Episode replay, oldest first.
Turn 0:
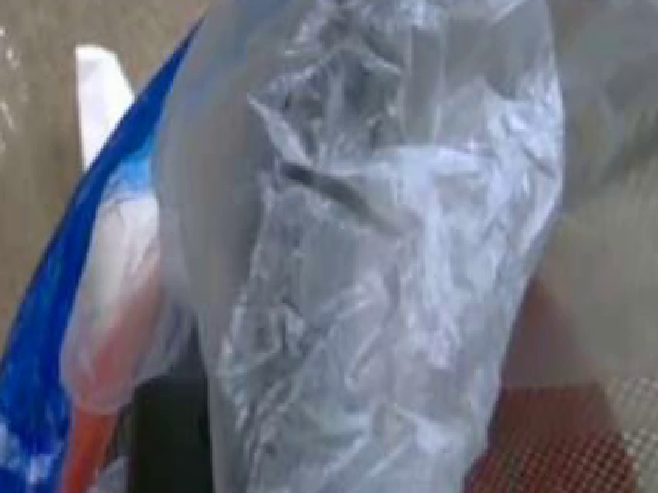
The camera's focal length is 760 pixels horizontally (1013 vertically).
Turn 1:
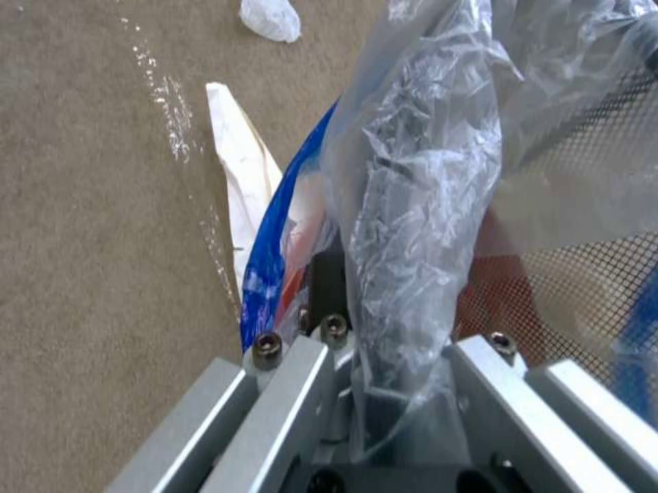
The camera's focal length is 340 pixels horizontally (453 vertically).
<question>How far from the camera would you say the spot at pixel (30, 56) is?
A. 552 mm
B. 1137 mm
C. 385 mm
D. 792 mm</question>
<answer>C</answer>
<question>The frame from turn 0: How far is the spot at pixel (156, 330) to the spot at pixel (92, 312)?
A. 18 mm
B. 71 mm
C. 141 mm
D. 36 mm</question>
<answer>A</answer>
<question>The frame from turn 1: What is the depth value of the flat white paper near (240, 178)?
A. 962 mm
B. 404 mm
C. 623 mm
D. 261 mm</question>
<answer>B</answer>
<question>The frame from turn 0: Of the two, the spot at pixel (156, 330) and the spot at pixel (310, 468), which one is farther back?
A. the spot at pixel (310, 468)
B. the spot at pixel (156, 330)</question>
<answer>B</answer>
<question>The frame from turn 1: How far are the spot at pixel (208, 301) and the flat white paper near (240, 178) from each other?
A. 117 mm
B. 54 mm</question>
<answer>A</answer>
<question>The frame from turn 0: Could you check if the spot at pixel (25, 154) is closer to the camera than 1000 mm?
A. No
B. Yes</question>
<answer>B</answer>
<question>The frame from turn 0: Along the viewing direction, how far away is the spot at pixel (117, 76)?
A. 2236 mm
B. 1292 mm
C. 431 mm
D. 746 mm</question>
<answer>C</answer>
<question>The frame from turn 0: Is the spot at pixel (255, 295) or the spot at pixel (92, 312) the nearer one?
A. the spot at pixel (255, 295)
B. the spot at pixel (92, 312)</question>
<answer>A</answer>
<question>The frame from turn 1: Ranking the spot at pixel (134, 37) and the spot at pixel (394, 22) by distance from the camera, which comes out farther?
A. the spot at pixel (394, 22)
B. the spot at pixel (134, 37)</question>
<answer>B</answer>
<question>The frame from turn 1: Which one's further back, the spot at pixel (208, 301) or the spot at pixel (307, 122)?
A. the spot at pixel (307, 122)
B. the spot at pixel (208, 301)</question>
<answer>A</answer>
